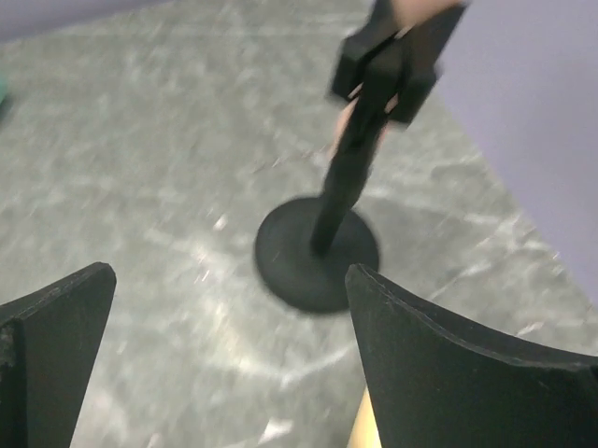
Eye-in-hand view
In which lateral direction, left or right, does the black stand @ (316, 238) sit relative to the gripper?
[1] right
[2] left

1

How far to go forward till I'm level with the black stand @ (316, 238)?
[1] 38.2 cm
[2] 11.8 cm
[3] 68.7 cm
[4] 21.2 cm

2

